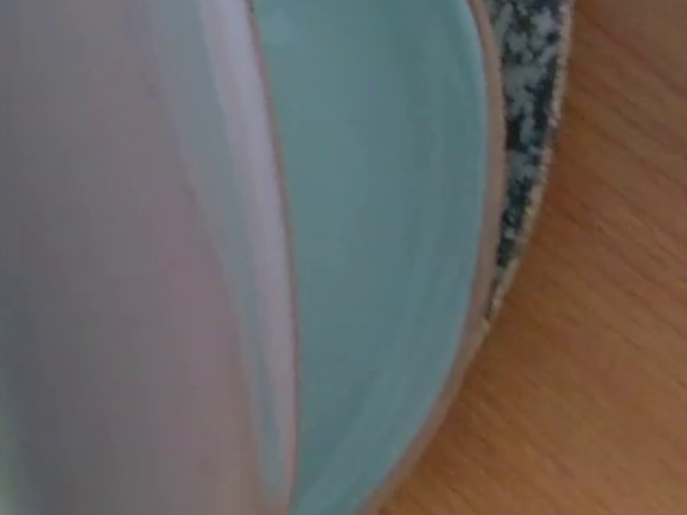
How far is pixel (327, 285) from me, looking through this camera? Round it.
Approximately 0.18 m
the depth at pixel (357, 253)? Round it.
Approximately 0.18 m
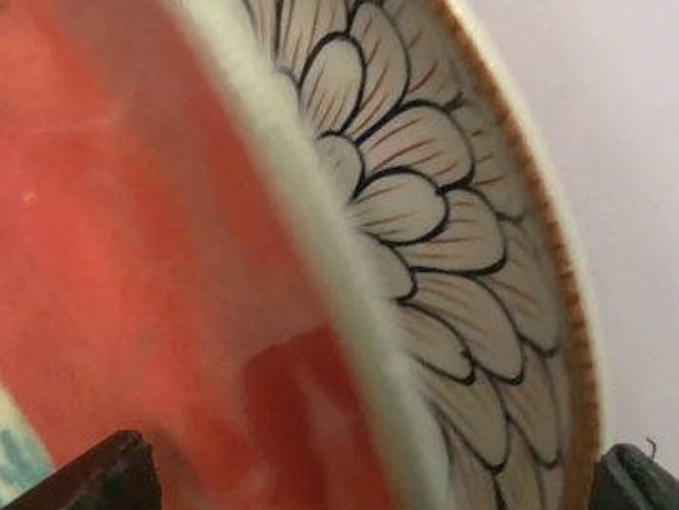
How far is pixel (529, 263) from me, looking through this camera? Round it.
Approximately 0.11 m
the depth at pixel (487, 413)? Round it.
Approximately 0.15 m
